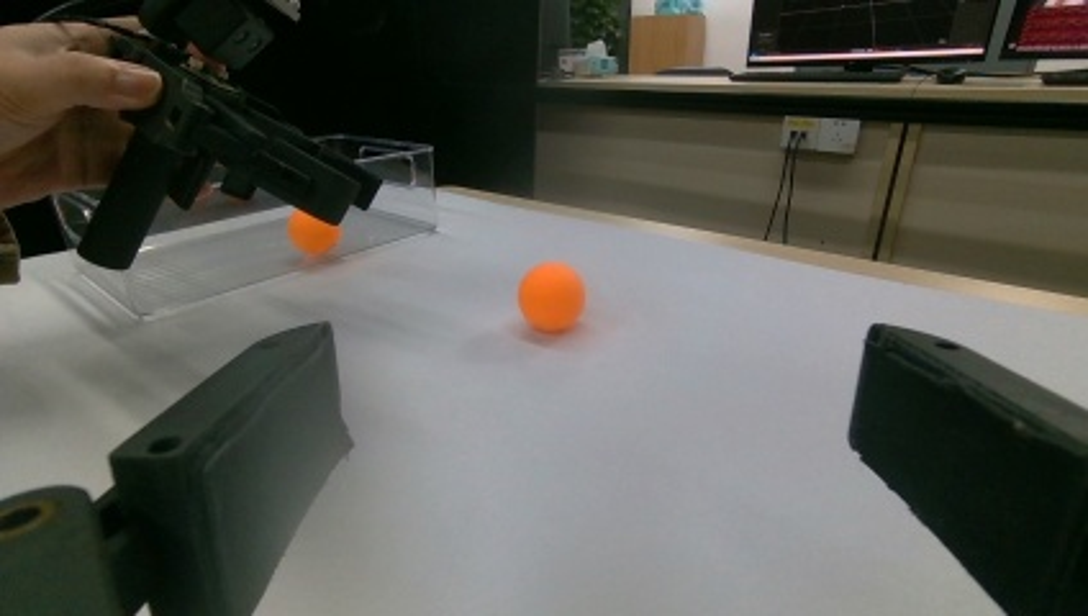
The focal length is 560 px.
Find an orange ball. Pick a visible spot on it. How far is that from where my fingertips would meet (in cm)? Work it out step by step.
Where the fingertips would meet: at (587, 340), depth ≈ 11.2 cm
Orange ball: at (552, 288), depth ≈ 31.3 cm
Ahead = object depth − fingertip depth = 31.3 − 11.2 = 20.1 cm
Right of the fingertips ≈ -0.3 cm
Down from the fingertips ≈ -1.7 cm
Distance = √(ahead² + right² + down²) = √(20.1² + (-0.3)² + (-1.7)²) = 20.2 cm
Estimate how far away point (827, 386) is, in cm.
27.3
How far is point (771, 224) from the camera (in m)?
1.53
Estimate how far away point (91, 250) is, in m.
0.28
